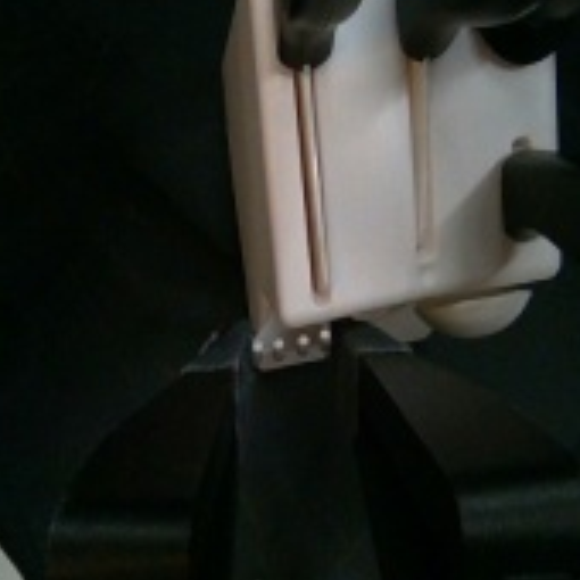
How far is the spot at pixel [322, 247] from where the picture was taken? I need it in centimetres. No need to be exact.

The camera is 13 cm from the spot at pixel [322, 247].

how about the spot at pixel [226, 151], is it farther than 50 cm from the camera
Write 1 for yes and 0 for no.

0

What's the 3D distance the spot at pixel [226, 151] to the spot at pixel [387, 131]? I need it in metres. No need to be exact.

About 0.14 m, straight-line.

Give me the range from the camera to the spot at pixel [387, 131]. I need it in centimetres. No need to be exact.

Roughly 13 cm.

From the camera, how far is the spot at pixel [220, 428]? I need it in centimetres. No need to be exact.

9 cm.

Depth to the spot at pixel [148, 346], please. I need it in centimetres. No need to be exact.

It's roughly 23 cm from the lens.

